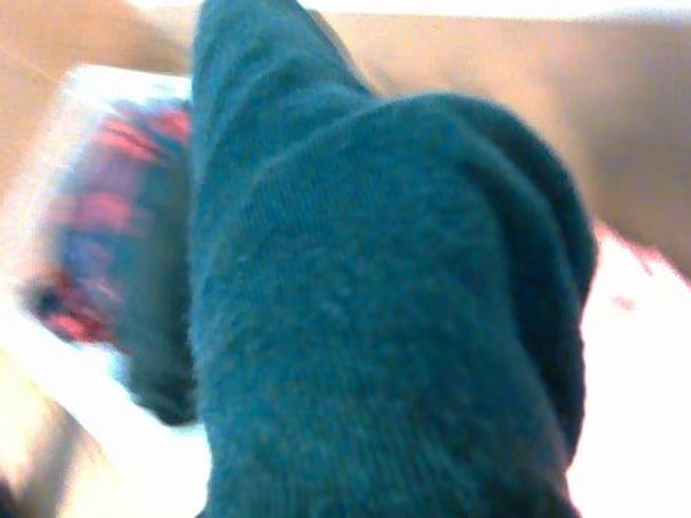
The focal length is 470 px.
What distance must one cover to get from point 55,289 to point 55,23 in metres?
0.614

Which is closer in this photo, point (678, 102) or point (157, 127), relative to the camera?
point (678, 102)

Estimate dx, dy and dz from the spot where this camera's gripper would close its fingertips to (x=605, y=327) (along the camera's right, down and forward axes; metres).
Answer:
(0.164, 0.010, 0.199)

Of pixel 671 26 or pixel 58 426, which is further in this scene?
pixel 58 426

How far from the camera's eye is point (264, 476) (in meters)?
0.065

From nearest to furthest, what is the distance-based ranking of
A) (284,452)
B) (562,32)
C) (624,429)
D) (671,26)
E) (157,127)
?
(284,452)
(624,429)
(671,26)
(562,32)
(157,127)

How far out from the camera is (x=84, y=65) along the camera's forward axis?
907mm

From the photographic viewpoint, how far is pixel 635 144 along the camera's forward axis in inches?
13.79

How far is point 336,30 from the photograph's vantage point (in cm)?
57.9

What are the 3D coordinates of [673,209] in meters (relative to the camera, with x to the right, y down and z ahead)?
(0.237, -0.036, 0.323)

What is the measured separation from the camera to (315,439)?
2.69 inches

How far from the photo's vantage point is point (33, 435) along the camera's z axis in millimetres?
612

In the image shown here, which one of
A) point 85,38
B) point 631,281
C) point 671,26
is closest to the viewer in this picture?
point 631,281

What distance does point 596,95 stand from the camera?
380mm

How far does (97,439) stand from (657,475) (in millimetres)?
553

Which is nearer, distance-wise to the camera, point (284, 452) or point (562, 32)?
point (284, 452)

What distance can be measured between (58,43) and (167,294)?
726 millimetres

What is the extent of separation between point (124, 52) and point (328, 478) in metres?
0.992

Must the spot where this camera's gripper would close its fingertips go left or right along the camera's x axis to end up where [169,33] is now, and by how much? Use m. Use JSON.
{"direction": "left", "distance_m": 0.306}

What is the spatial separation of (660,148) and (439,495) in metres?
0.379

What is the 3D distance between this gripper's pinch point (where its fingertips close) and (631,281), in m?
0.293

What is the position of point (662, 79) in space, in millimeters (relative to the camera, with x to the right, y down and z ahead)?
(254, -143, 355)

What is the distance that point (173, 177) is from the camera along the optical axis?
0.439 metres

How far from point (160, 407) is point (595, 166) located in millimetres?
406

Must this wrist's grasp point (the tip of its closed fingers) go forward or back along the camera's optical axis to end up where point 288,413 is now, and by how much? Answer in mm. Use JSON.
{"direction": "back", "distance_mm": 21}

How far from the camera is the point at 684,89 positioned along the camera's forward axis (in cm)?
34.5

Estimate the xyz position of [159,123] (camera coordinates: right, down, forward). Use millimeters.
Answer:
(-188, -138, 482)
